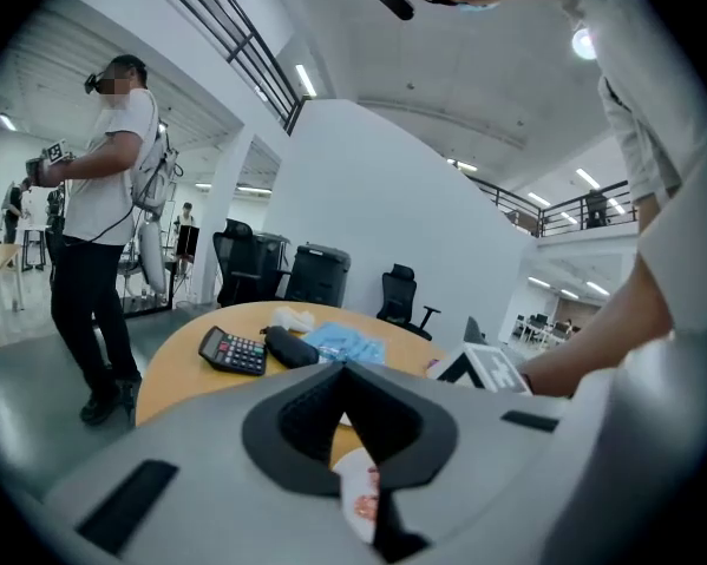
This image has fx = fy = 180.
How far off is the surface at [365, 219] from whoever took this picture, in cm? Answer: 234.4 centimetres.
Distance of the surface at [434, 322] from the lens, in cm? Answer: 233.1 centimetres.
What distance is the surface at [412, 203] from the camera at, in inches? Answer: 88.8 inches.
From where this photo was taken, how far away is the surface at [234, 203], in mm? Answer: 3523 millimetres.
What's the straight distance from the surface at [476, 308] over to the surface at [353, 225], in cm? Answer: 209.6 centimetres.
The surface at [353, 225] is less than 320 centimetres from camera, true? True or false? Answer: True.
